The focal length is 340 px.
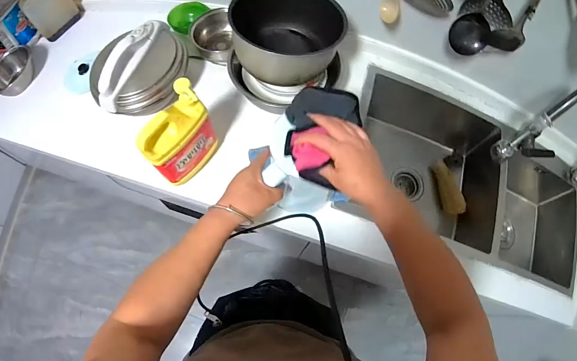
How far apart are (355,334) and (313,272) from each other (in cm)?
39.4

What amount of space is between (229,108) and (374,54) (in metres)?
0.433

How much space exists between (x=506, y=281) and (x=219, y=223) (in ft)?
2.322

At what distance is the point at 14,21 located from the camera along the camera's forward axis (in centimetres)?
74.3

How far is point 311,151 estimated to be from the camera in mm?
484

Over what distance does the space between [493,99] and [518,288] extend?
19.64 inches

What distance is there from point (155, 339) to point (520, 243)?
109.0 cm

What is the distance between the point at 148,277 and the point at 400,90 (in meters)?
0.984

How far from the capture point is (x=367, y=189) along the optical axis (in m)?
0.444

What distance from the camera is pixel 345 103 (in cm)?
53.0

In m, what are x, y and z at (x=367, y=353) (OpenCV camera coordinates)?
(0.349, 0.707, 1.244)

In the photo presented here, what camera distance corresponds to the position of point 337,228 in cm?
72.5

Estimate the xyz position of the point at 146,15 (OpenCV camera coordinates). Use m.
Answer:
(-0.440, -0.559, 0.932)

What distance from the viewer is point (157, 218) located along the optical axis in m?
1.411

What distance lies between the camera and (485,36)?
1.920 feet

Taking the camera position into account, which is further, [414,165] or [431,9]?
[414,165]

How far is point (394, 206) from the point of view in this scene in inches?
16.79

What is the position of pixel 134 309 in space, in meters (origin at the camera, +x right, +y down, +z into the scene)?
(-0.181, 0.148, 0.343)

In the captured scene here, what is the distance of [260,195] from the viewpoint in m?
0.482
